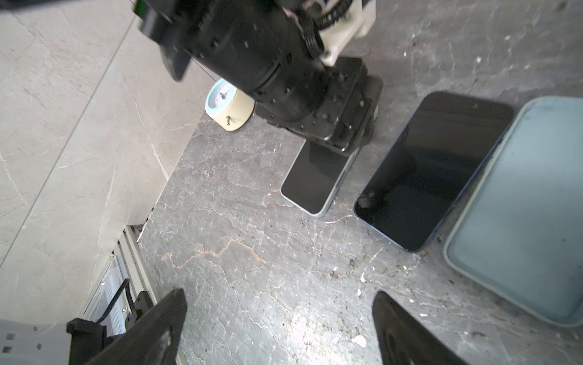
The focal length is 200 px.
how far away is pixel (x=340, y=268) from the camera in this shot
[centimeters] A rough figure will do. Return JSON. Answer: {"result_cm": 22}
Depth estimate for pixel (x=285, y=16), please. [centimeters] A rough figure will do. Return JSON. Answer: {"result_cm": 13}
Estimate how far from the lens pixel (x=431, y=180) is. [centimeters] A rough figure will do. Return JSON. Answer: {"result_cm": 19}
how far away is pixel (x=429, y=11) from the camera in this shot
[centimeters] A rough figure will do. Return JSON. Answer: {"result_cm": 25}
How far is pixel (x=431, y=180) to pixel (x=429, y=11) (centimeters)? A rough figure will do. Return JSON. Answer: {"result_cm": 21}
